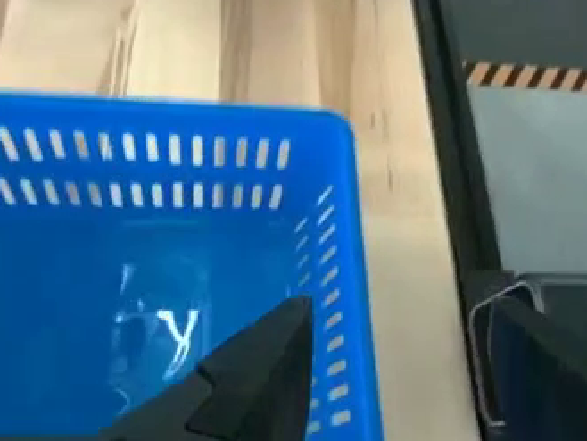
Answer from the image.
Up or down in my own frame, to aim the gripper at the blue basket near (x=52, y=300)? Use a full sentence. In the gripper frame, pointing straight at the blue basket near (x=52, y=300) requires the gripper to move down.
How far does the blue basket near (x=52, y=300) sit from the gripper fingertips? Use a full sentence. The straight-line distance between the gripper tips and the blue basket near (x=52, y=300) is 0.150 m.
